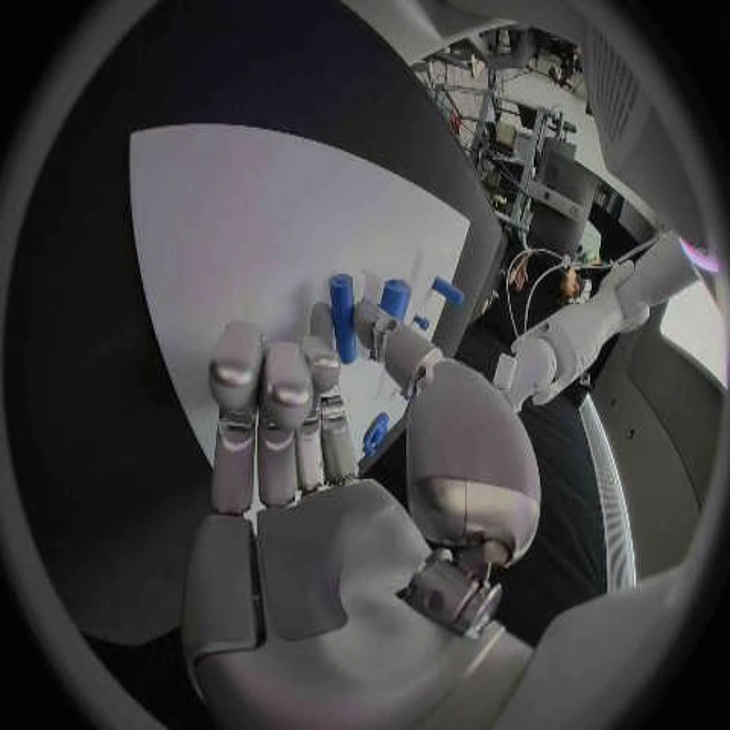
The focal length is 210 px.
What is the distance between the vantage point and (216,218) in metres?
0.066

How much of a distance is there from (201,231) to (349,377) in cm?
16.2

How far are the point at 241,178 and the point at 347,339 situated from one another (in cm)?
10.1

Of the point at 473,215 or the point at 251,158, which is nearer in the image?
the point at 251,158

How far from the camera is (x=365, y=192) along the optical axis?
4.46 inches

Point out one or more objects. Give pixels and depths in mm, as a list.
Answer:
- cylinder (342, 315): 129 mm

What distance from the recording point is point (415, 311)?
24.4 cm

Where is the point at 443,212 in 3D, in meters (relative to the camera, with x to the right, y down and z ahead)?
(0.093, -0.133, 0.190)

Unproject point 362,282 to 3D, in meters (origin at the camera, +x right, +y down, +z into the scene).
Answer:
(0.003, -0.050, 0.153)

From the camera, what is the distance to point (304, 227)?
9.9 cm

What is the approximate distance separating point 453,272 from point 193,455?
371mm

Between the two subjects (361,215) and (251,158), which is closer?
(251,158)

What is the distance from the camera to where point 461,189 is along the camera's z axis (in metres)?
0.202

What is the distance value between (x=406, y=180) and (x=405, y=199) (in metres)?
0.014

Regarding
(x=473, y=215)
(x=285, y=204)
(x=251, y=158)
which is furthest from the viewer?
(x=473, y=215)

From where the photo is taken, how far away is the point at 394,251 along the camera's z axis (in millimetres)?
162

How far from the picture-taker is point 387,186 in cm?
12.2

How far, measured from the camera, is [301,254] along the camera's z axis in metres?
0.106
